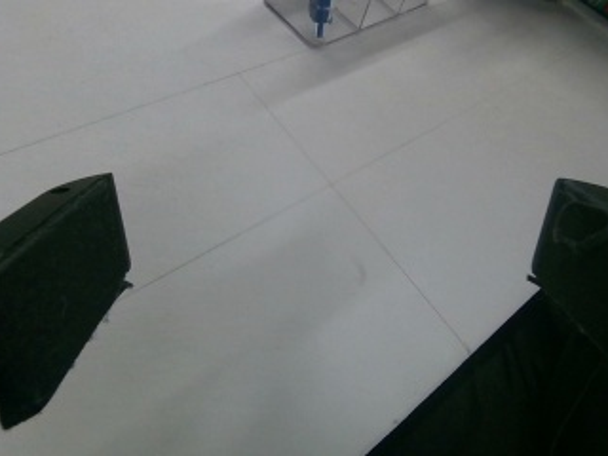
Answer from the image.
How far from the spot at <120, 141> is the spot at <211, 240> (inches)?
2.8 inches
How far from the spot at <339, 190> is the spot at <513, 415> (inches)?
6.7 inches
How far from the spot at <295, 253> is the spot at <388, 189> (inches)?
2.7 inches
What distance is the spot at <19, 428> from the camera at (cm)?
14.2 centimeters
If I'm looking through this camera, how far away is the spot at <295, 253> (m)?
0.198 meters
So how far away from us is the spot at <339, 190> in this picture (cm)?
22.1 centimeters
